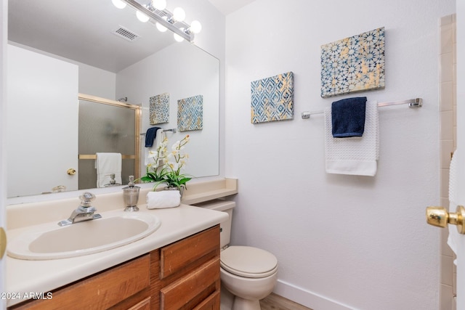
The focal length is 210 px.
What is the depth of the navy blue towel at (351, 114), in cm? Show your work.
Edges: (348, 98), (348, 137)
Real size ≈ 23.5 cm
Size in pixels = 137 - 98 = 39 px
Distance = focal length × real size / size in pixels = 210 × 23.5 / 39 = 126.5 cm
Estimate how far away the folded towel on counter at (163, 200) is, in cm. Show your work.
Edges: (146, 200), (180, 199)
Real size ≈ 19.2 cm
Size in pixels = √((180 - 146)² + (200 - 199)²) = 34 px
Distance = focal length × real size / size in pixels = 210 × 19.2 / 34 = 118.6 cm
